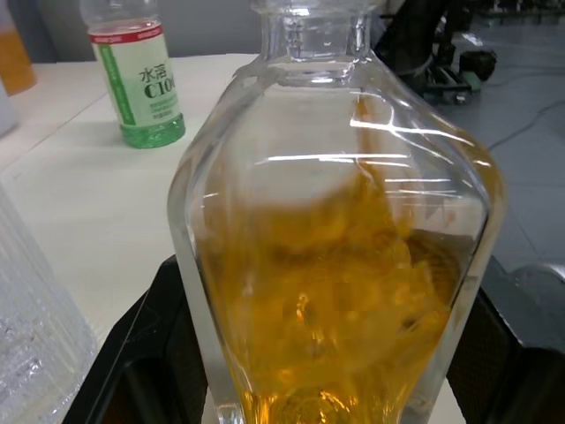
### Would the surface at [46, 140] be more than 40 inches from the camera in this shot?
No.

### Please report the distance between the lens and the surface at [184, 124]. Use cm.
38.9 centimetres.

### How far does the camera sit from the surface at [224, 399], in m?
0.073 metres.

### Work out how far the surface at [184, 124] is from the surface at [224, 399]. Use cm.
35.7 centimetres.

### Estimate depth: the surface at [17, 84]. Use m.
0.505 metres.

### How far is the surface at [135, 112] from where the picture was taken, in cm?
32.8 centimetres.

